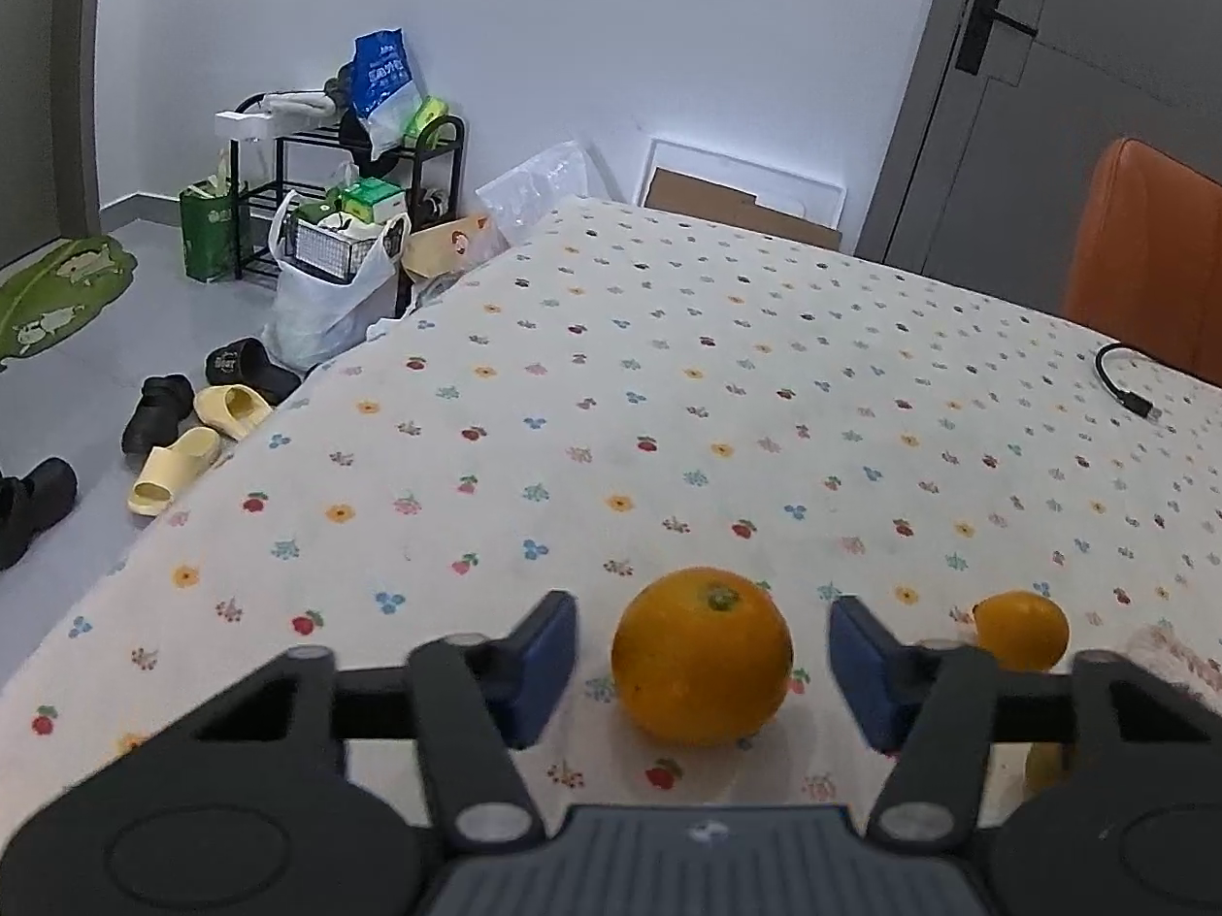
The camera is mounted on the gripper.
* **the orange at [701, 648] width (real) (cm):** 3.6
